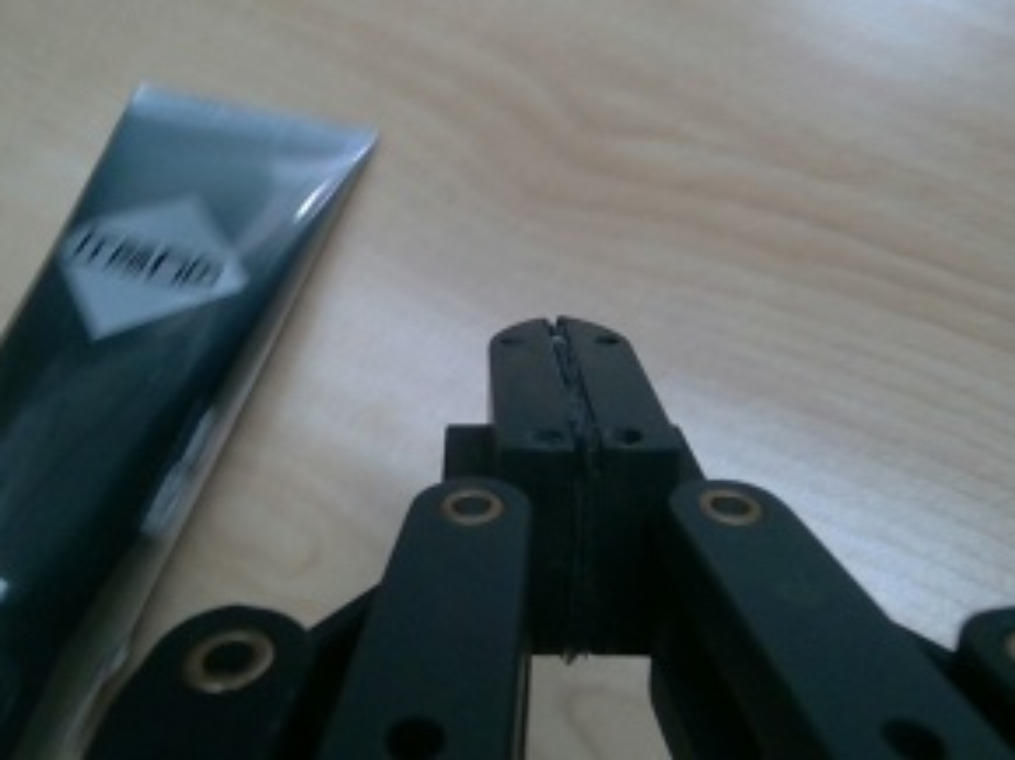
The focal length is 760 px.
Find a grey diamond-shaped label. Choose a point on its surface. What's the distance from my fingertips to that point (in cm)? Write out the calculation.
Where the fingertips would meet: at (548, 383), depth ≈ 11.2 cm
Grey diamond-shaped label: at (148, 260), depth ≈ 15.5 cm
Forward = object depth − fingertip depth = 15.5 − 11.2 = 4.3 cm
Right of the fingertips ≈ -7.8 cm
Down from the fingertips ≈ -2.2 cm
Total distance = √(forward² + right² + down²) = √(4.3² + (-7.8)² + (-2.2)²) = 9.2 cm
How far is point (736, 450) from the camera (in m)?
0.16
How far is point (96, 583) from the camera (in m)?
0.13
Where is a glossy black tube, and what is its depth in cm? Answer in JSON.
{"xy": [50, 506], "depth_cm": 13.1}
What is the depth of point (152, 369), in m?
0.14
